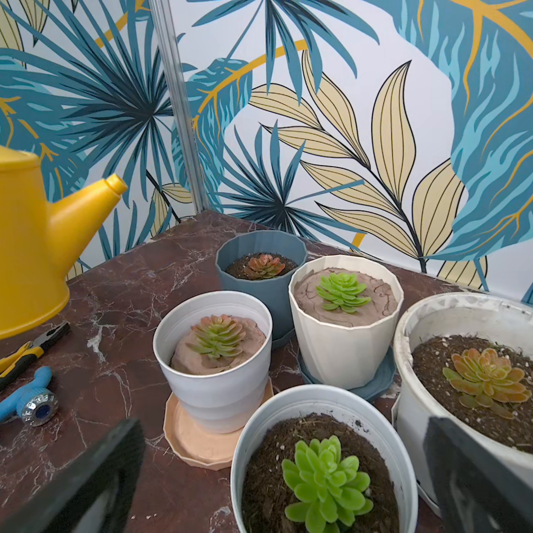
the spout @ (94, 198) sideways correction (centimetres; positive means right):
-16
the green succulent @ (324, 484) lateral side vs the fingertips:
right
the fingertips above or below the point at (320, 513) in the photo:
above
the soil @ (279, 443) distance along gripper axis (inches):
4
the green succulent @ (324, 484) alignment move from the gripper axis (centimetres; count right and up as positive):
[3, -13]
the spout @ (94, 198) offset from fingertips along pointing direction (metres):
0.18
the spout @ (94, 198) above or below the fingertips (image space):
above
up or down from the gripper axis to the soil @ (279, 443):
down
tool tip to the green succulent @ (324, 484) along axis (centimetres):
6
